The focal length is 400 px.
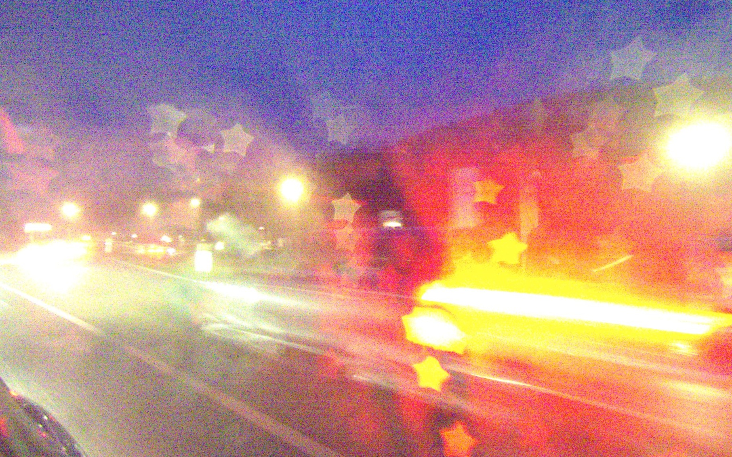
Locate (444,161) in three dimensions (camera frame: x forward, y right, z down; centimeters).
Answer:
(4156, 813, -676)

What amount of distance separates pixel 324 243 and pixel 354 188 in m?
7.92

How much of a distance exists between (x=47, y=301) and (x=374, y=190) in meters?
41.6

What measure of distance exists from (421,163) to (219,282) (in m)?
36.7

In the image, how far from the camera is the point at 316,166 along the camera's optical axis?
49.9 meters

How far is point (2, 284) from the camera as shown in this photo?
1359cm

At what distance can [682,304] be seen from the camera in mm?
2142

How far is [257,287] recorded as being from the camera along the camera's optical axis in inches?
420

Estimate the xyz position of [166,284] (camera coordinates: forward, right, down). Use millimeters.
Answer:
(12201, -6009, 1650)

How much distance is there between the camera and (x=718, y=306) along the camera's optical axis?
2075mm

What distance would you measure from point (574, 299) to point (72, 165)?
34.8 metres

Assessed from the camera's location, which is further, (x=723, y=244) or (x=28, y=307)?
(x=723, y=244)

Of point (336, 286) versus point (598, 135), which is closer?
point (336, 286)

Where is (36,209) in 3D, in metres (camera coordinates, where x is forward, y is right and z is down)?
(46.25, -37.69, -2.14)

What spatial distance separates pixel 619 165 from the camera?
69.8 m

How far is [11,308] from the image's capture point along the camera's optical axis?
8634 millimetres

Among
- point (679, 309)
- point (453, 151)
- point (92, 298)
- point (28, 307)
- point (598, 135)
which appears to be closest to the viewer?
point (679, 309)

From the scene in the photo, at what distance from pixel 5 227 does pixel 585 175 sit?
101441mm

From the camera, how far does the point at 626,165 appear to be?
6843 cm

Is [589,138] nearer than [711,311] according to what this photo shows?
No

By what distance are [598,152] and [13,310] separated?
261 feet

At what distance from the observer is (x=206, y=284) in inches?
491

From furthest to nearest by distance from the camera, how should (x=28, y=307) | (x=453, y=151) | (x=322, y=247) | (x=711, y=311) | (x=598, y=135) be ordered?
(x=598, y=135)
(x=322, y=247)
(x=453, y=151)
(x=28, y=307)
(x=711, y=311)
